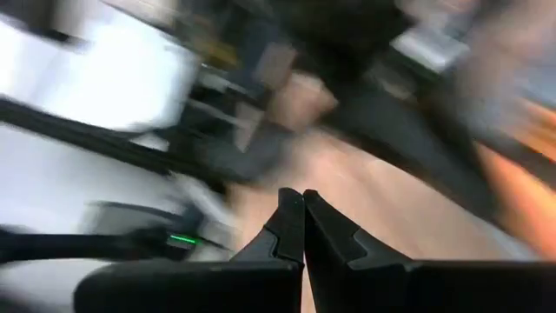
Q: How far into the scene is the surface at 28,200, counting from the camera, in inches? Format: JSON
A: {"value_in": 89}
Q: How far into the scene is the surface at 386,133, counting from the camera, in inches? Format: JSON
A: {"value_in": 5}
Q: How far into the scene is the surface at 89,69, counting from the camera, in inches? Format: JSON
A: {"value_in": 94}
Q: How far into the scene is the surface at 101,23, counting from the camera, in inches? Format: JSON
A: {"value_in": 98}
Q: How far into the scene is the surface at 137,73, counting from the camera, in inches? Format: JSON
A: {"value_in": 98}
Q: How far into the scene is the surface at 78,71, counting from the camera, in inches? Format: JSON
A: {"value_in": 95}
